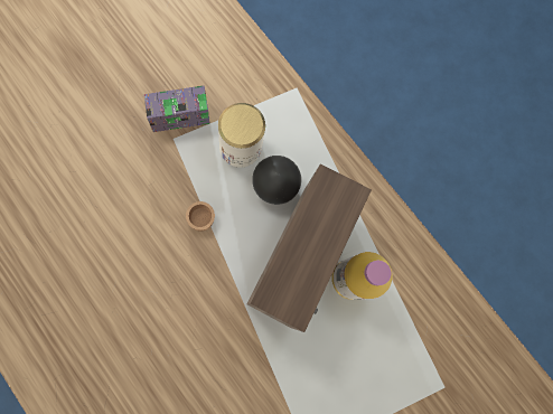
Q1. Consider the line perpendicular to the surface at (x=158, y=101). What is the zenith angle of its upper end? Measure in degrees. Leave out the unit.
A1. 0

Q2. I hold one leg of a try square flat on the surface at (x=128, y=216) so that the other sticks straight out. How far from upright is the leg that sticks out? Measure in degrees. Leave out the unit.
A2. 0

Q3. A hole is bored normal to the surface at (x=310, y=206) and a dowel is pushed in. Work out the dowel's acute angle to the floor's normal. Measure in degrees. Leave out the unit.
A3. 0

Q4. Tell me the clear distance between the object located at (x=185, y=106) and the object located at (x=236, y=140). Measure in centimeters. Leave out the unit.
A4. 2.9

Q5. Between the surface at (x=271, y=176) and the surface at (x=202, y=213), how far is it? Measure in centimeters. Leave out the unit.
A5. 13.0

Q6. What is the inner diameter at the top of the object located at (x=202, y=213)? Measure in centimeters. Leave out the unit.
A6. 3.4

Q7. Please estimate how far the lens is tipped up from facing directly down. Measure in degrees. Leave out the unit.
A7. 10

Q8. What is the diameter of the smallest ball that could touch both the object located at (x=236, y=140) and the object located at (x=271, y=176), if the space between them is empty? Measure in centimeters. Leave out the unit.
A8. 1.1

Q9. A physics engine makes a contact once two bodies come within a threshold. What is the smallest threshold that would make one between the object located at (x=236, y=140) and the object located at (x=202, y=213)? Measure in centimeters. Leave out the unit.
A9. 7.3

